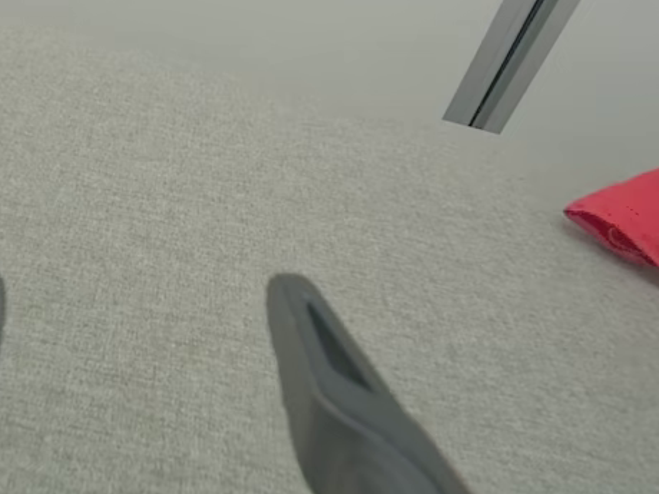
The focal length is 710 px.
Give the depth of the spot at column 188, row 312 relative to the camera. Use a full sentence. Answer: The distance between the lens and the spot at column 188, row 312 is 21.9cm.
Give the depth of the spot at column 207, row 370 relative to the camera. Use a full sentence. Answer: The distance between the lens and the spot at column 207, row 370 is 20.4cm.
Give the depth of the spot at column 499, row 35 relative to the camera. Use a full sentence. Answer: The distance between the lens and the spot at column 499, row 35 is 73.4cm.
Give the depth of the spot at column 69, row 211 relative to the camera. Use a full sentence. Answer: The distance between the lens and the spot at column 69, row 211 is 23.9cm.
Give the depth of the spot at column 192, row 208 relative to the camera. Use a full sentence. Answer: The distance between the lens and the spot at column 192, row 208 is 26.6cm.
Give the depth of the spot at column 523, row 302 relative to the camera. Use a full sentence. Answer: The distance between the lens and the spot at column 523, row 302 is 28.8cm.
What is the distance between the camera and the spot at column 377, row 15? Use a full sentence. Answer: The depth of the spot at column 377, row 15 is 70.9cm.
